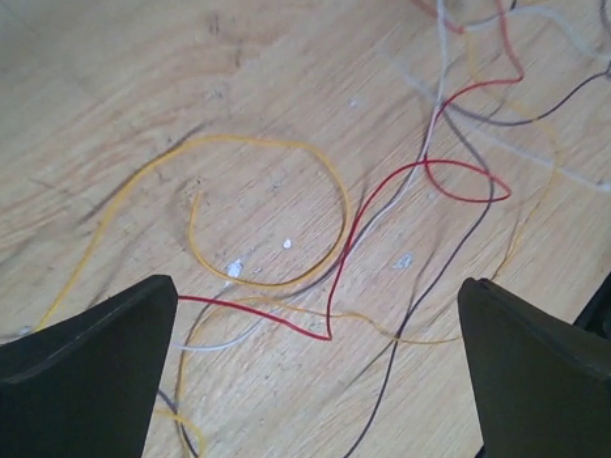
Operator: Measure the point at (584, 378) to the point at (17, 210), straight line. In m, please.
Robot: Roughly 0.236 m.
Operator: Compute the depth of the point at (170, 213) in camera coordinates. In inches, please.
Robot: Roughly 10.4 in.
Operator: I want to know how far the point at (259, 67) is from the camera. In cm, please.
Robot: Roughly 27.7 cm.
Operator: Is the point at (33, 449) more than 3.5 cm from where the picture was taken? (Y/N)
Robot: Y.
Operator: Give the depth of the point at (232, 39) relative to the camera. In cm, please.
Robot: Roughly 26.9 cm.
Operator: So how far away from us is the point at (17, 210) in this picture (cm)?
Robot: Roughly 23.4 cm.
